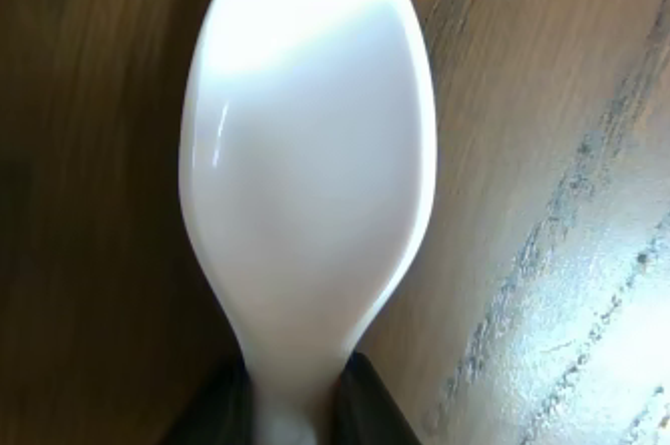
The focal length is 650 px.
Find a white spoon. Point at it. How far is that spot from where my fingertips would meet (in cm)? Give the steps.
Where the fingertips would meet: pixel (285, 406), depth ≈ 9.5 cm
White spoon: pixel (307, 123), depth ≈ 8.3 cm
Ahead = object depth - fingertip depth = 8.3 - 9.5 = -1.2 cm
Right of the fingertips ≈ 0.3 cm
Down from the fingertips ≈ -4.1 cm
Total distance = sqrt(ahead^2 + right^2 + down^2) = sqrt((-1.2)^2 + 0.3^2 + (-4.1)^2) = 4.3 cm
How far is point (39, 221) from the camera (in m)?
0.096
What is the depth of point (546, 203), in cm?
8.9
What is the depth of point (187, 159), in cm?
8.5
